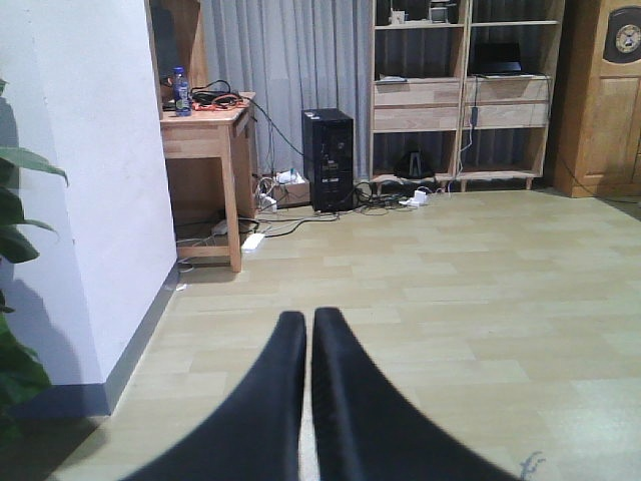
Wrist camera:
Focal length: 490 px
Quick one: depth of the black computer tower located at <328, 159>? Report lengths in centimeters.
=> About 305 cm
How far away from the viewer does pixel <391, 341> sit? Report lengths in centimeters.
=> About 179 cm
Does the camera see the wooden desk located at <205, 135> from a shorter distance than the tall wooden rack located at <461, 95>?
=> Yes
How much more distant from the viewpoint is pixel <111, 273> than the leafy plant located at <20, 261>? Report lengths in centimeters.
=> About 40 cm
